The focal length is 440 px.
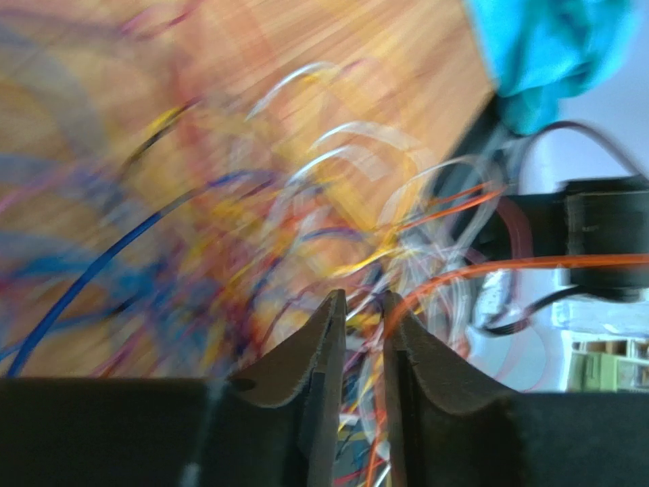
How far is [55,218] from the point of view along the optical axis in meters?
0.122

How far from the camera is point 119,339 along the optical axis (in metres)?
0.135

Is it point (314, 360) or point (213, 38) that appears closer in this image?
point (314, 360)

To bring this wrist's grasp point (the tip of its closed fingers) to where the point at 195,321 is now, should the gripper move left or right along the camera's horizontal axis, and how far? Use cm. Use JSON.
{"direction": "left", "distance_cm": 5.8}

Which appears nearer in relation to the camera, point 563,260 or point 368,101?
point 368,101

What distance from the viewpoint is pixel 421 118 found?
0.289 m

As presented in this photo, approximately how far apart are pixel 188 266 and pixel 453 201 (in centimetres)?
23.2

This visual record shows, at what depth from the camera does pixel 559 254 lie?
316 millimetres

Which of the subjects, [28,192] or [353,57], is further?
[353,57]

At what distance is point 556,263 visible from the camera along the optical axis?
1.050ft

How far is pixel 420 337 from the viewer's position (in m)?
0.099

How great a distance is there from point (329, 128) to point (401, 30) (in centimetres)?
10.2

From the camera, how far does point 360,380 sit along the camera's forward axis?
0.218m

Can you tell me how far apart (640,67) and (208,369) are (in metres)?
0.591

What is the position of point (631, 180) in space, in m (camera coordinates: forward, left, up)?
(0.281, -0.211, 0.044)

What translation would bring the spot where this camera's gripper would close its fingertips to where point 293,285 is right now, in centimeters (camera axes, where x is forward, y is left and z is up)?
(4.4, 2.7, 0.2)

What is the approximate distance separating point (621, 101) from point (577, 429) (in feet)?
2.089

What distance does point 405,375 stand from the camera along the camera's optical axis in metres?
0.078

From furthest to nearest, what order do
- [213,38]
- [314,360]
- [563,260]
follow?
[563,260], [213,38], [314,360]

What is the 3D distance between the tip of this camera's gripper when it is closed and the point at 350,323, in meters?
0.070

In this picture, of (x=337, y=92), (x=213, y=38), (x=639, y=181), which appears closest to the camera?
(x=213, y=38)

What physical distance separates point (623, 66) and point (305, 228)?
0.519 m

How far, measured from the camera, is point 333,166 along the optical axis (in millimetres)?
213

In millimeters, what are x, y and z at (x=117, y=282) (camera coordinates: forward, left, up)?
(135, 61, -12)

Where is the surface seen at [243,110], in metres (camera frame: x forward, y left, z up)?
(0.172, 0.030, 0.051)

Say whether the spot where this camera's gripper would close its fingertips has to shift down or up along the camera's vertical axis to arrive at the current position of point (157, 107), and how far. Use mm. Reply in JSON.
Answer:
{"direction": "up", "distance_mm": 63}
